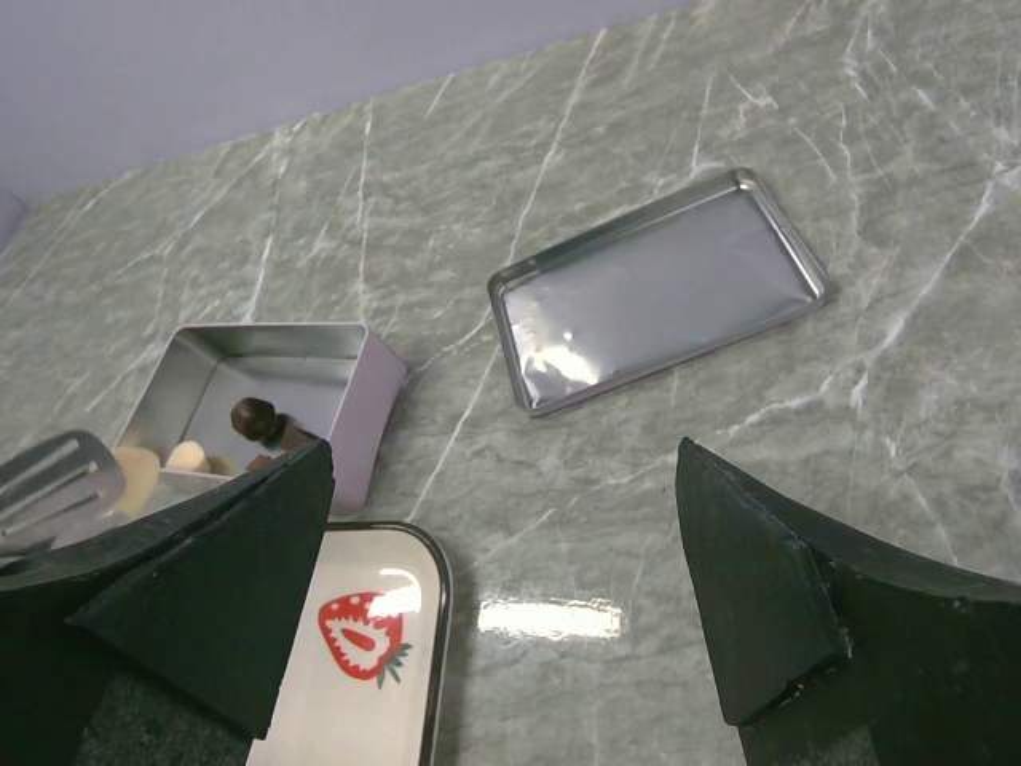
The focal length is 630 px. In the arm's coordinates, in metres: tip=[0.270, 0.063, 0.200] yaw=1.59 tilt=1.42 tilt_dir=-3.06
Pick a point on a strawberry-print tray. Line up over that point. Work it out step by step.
Strawberry-print tray: pixel (362, 679)
Going straight down, the gripper lands at: (665, 605)
Error right in the picture: about -0.167 m
Error up in the picture: about -0.030 m
Picture right, in the arm's axes = (cos(yaw), sin(yaw)) = (cos(1.59), sin(1.59)) = (-0.019, 1.000)
Picture up, in the arm's axes = (-sin(yaw), cos(yaw)) = (-1.000, -0.019)
Move = error right * picture right + error up * picture up = -0.167 * (-0.019, 1.000) + (-0.030) * (-1.000, -0.019) = (0.033, -0.166) m
New position = tip + move = (0.270, 0.063) + (0.033, -0.166) = (0.303, -0.103) m
Distance to move = sqrt(0.033^2 + (-0.166)^2) = 0.169 m
Lined up before moving (within 0.02 m)? 0.169 >= 0.02, so no
